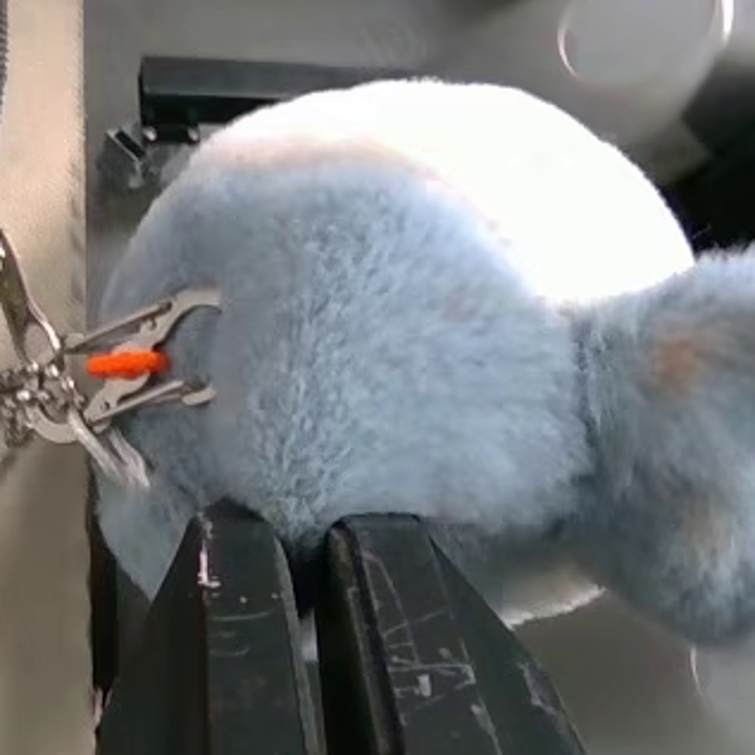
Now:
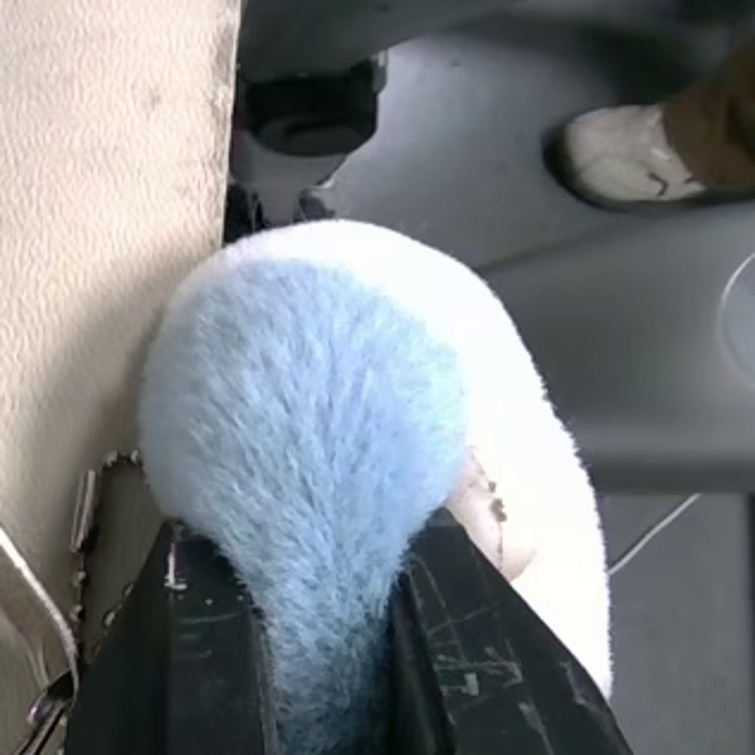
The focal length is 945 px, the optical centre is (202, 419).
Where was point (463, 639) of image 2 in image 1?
on the gripper
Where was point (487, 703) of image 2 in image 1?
on the gripper
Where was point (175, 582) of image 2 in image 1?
on the gripper
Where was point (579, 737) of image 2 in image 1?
on the gripper
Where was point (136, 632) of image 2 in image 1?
on the gripper
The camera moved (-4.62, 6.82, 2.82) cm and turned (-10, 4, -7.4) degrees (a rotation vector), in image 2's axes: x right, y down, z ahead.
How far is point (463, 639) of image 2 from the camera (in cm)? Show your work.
Same point in image 1: it moves with the camera, so can't triangulate
Depth by eye: about 7.2 cm
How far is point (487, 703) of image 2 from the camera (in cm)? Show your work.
Same point in image 1: it moves with the camera, so can't triangulate
Depth by eye: about 6.7 cm
